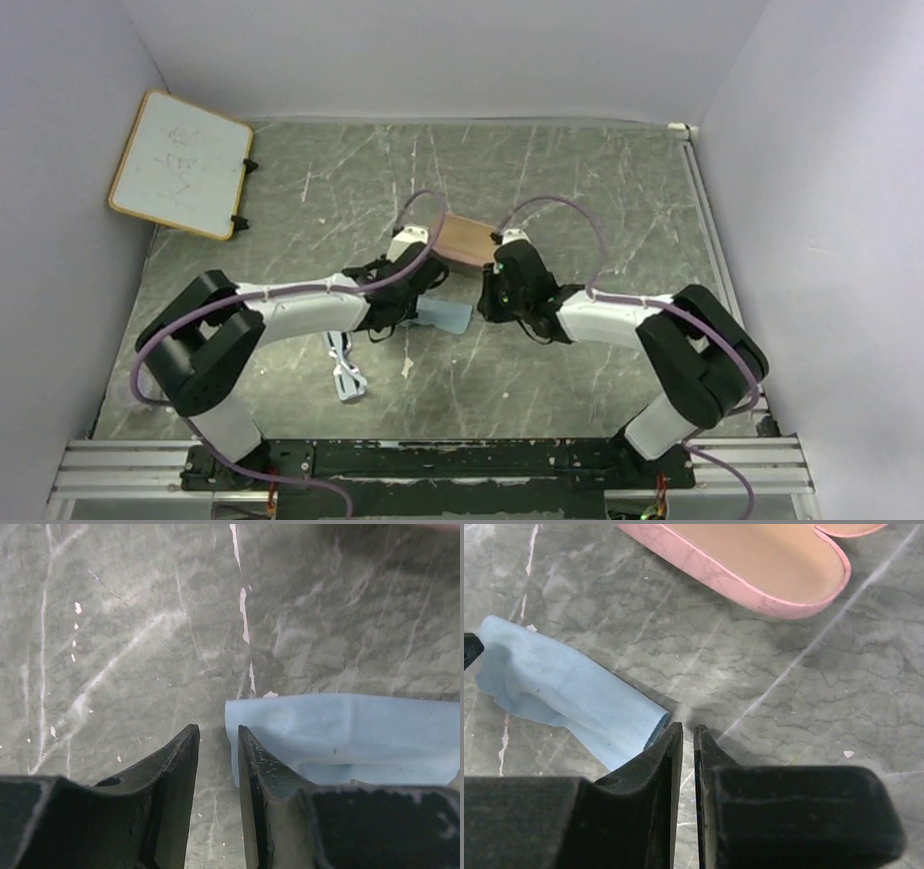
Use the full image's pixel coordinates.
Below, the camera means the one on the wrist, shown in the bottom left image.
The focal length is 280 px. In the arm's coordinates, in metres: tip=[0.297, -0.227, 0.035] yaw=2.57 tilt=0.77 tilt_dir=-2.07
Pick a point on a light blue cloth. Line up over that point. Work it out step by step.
Light blue cloth: at (345, 732)
Where the gripper would land: (234, 727)
Offset right in the picture: about 0.062 m
Offset up in the picture: about -0.002 m
Picture right, in the arm's axes = (cos(yaw), sin(yaw)) = (cos(2.57), sin(2.57)) = (-0.841, 0.541)
Picture up, in the arm's axes = (-sin(yaw), cos(yaw)) = (-0.541, -0.841)
Move = offset right * picture right + offset up * picture up = 0.062 * (-0.841, 0.541) + (-0.002) * (-0.541, -0.841) = (-0.051, 0.035) m
Target = tip + move = (0.297, -0.227) + (-0.051, 0.035) = (0.246, -0.192) m
Distance to move = sqrt((-0.051)^2 + 0.035^2) = 0.062 m
Lined up before moving (within 0.02 m)? 0.062 >= 0.02, so no
